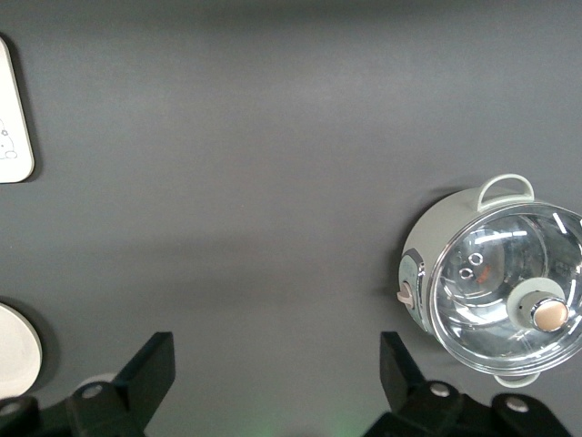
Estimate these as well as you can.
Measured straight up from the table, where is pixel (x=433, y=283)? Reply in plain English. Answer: Pixel (x=433, y=283) is 136 mm above the table.
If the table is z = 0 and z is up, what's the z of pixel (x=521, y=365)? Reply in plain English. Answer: Measured up from the table, pixel (x=521, y=365) is at 125 mm.
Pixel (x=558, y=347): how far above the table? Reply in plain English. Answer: Pixel (x=558, y=347) is 122 mm above the table.
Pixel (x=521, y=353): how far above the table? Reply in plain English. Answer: Relative to the table, the height of pixel (x=521, y=353) is 122 mm.
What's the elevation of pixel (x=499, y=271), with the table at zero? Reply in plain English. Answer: Pixel (x=499, y=271) is 97 mm above the table.
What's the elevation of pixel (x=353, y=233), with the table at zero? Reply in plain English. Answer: Measured up from the table, pixel (x=353, y=233) is at 0 mm.
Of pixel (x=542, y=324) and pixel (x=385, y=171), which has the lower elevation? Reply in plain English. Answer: Of pixel (x=542, y=324) and pixel (x=385, y=171), pixel (x=385, y=171) is lower.
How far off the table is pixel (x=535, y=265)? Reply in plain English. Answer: Relative to the table, the height of pixel (x=535, y=265) is 105 mm.
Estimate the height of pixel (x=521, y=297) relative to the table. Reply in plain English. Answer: Relative to the table, the height of pixel (x=521, y=297) is 135 mm.
